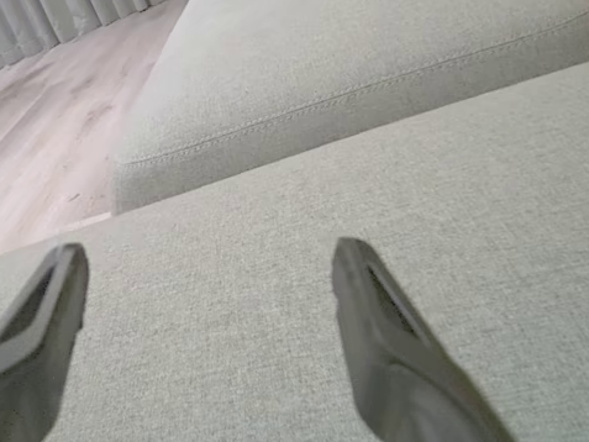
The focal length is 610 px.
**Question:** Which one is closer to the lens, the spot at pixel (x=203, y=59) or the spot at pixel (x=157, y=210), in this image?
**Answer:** The spot at pixel (x=157, y=210)

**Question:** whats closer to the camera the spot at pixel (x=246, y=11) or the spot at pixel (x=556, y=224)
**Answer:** The spot at pixel (x=556, y=224)

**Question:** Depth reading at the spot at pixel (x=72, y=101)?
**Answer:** 232.3 cm

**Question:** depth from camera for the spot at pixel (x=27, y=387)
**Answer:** 7.6 cm

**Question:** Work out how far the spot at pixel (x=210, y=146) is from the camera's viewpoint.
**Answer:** 63.0 cm

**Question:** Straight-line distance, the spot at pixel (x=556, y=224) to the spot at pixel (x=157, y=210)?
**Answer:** 26.2 cm

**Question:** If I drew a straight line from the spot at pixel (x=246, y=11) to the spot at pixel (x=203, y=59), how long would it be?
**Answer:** 14.2 cm

